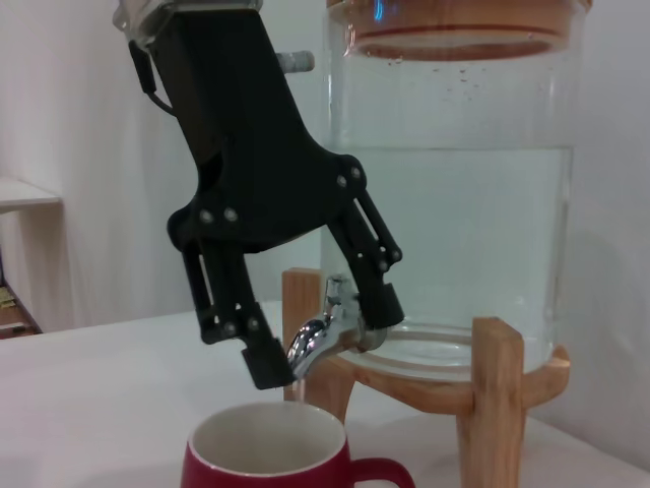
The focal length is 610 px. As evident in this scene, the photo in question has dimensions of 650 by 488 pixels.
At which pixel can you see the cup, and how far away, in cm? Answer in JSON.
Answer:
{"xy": [266, 461], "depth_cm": 37.1}

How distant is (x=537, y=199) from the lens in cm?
34.3

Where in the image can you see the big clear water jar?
(457,203)

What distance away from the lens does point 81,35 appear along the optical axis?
1.472 metres

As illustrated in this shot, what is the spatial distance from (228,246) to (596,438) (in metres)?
0.406

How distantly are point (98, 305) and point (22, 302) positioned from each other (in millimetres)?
972

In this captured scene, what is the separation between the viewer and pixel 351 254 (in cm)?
31.3

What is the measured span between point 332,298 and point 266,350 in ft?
0.322

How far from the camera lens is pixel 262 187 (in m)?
0.251

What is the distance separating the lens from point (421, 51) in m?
0.332

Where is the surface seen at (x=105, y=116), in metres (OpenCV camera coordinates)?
(-0.520, -0.300, 1.421)

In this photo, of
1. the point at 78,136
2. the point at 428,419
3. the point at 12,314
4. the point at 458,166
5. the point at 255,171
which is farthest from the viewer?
the point at 12,314

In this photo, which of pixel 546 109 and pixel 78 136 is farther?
pixel 78 136

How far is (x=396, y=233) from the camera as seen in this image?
0.354 metres

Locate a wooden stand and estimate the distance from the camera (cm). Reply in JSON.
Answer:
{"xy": [490, 377], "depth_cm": 32.5}

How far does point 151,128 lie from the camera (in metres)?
1.215

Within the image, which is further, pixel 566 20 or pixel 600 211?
pixel 600 211

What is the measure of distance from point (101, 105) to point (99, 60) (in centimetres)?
9.9

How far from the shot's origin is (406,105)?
34.0 centimetres

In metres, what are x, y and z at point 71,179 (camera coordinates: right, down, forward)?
(-0.715, -0.187, 1.704)

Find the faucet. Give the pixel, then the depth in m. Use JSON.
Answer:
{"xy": [325, 341], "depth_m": 0.352}
